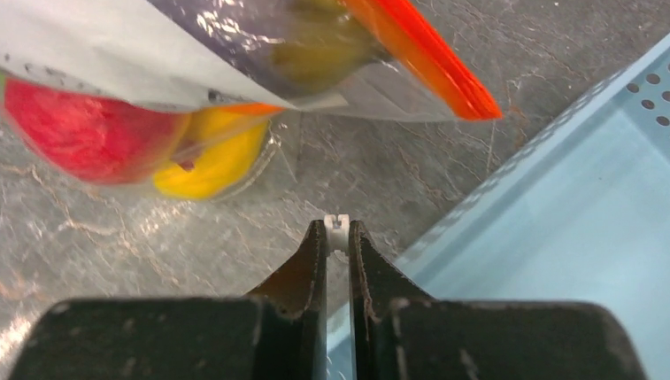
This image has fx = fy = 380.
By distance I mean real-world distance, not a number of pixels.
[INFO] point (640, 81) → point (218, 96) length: 11 inches.
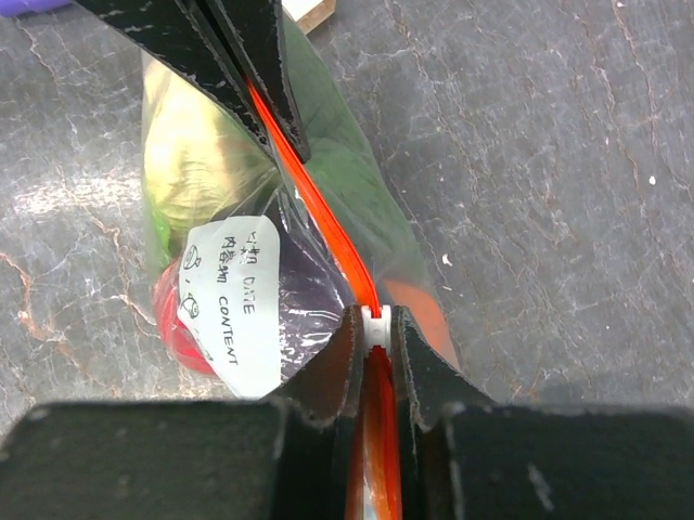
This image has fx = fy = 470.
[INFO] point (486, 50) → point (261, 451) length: 16 inches.
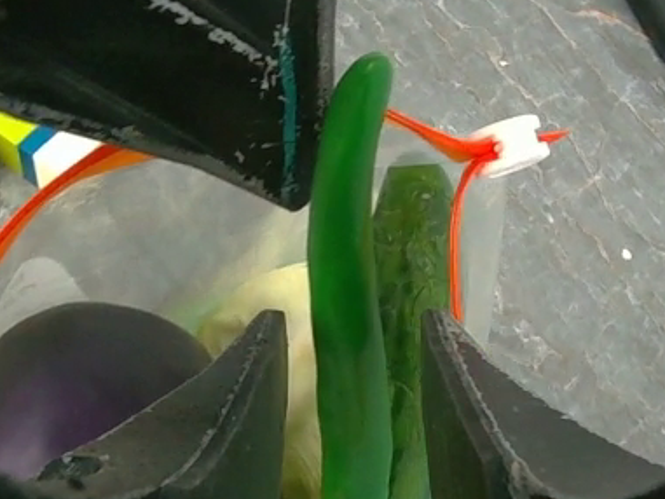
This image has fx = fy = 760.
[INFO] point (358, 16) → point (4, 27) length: 17 inches.
